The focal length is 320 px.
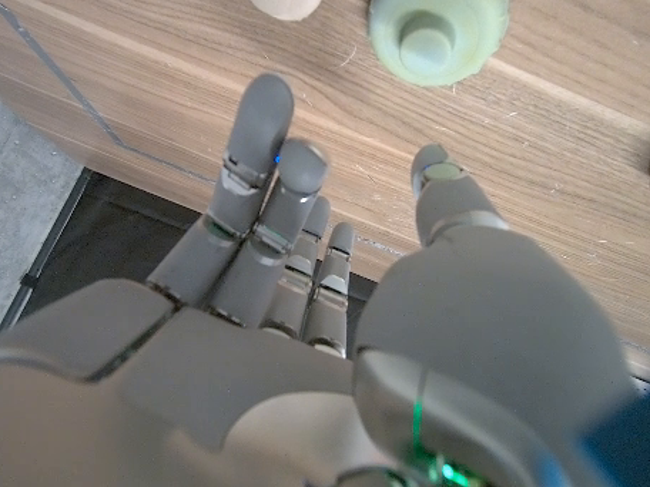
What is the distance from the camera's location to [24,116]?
1.716 ft

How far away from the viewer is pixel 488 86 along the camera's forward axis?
19.9 centimetres

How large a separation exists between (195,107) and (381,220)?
0.26 m

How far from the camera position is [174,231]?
73.0 centimetres

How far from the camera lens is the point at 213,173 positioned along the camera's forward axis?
47.1cm

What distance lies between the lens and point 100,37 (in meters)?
0.27

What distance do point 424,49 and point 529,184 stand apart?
0.17 m

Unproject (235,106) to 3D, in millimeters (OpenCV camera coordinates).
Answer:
(-85, -120, 299)

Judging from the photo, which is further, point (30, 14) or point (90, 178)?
point (90, 178)

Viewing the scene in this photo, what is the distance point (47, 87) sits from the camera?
1.286 ft

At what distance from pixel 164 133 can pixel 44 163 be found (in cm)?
44.4

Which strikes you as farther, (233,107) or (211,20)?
(233,107)

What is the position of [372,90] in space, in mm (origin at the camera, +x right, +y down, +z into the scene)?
(32, -99, 229)

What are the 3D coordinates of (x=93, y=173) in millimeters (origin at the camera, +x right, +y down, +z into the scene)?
(-558, -156, 733)

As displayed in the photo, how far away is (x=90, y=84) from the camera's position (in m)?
0.35

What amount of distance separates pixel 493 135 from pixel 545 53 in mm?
65

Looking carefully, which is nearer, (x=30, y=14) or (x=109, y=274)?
(x=30, y=14)

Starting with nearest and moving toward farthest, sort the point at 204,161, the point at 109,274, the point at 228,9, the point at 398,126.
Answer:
1. the point at 228,9
2. the point at 398,126
3. the point at 204,161
4. the point at 109,274

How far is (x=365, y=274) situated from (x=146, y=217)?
529mm

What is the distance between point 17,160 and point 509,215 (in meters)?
0.81

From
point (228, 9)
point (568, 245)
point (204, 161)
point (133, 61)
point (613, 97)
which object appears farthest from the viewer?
point (204, 161)

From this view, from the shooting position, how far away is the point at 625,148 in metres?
0.21

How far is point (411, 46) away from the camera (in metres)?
0.16
